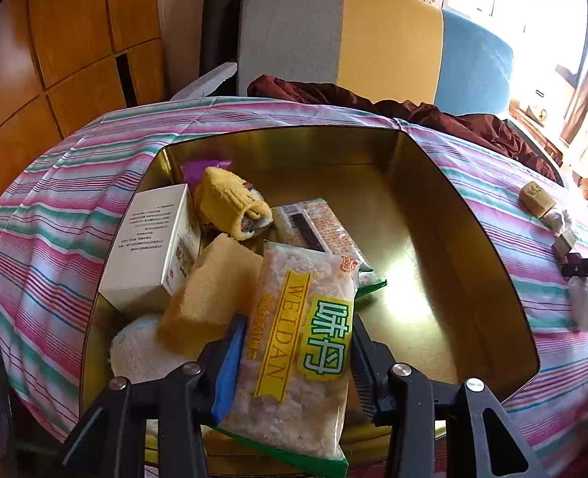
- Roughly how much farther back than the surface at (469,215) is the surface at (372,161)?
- 11.5 centimeters.
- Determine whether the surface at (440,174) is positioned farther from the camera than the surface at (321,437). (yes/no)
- Yes.
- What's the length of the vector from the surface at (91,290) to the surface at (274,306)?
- 20.3 centimeters.
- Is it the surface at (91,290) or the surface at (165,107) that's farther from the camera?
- The surface at (165,107).
